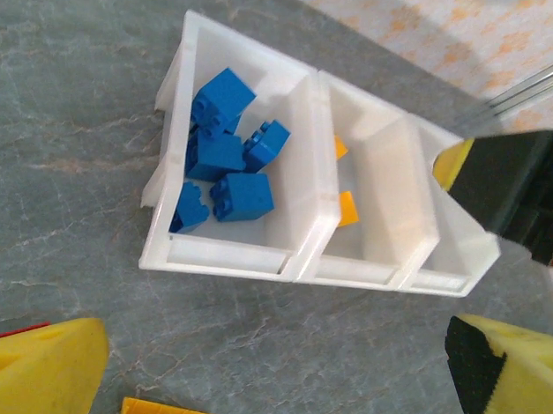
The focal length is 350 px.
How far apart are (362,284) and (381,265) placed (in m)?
0.024

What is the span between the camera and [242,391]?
0.260 m

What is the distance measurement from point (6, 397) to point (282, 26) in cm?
45.6

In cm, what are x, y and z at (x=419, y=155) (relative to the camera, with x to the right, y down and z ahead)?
(14.4, -5.2, 35.2)

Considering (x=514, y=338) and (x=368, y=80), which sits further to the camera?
(x=368, y=80)

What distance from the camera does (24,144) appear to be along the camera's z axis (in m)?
0.233

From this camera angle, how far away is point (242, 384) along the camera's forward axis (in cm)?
26.2

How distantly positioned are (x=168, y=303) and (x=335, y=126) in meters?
0.243

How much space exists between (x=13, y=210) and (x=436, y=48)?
25.91 inches

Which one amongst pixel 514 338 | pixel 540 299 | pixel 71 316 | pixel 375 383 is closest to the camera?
pixel 514 338

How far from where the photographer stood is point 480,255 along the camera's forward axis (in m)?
0.389

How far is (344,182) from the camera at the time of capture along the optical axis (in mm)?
396

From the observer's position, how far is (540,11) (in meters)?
0.551

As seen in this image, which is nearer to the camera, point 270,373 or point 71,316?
point 71,316

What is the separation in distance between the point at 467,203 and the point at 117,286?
0.230 m

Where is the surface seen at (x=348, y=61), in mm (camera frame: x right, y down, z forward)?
(102, -205, 487)

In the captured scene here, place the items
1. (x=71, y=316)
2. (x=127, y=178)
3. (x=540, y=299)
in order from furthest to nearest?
(x=540, y=299), (x=127, y=178), (x=71, y=316)

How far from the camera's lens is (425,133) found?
0.383m

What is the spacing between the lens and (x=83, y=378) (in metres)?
0.084

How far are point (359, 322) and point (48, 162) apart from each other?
0.988ft

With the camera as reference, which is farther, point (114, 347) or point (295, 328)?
point (295, 328)

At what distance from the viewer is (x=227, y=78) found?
26.4 cm

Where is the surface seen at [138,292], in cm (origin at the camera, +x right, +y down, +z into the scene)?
(-9.7, 6.1, 24.3)
